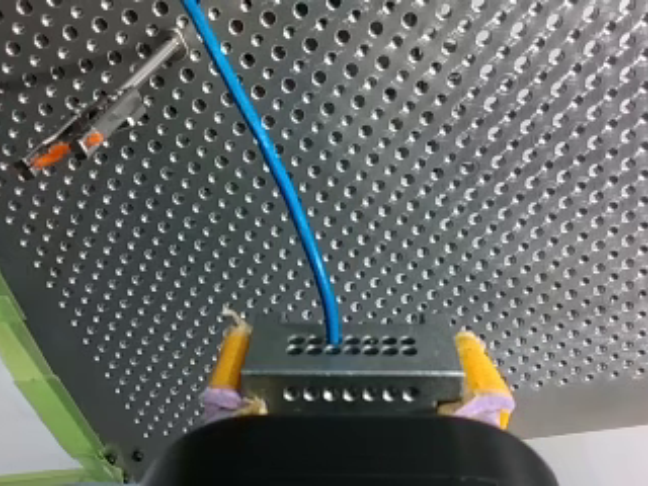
**Question:** From where the camera stands, is the post at (116, 102) or the spot at (495, 205) closer?
**Answer:** the post at (116, 102)

**Question:** How far are the post at (116, 102) and the spot at (177, 235) from each other in cm?
**Answer:** about 19.4 centimeters

**Question:** What's the camera depth reading for the spot at (559, 381) in cm?
**Answer:** about 50.0 centimeters

**Question:** What's the range from the camera to the spot at (373, 272) in cm?
**Answer:** about 45.5 centimeters

**Question:** Is the spot at (169, 426) or is the spot at (288, 290) the farther one from the camera?
**Answer:** the spot at (169, 426)

**Question:** At what distance from the camera does the spot at (177, 235) appear in cm?
**Answer:** about 45.3 centimeters

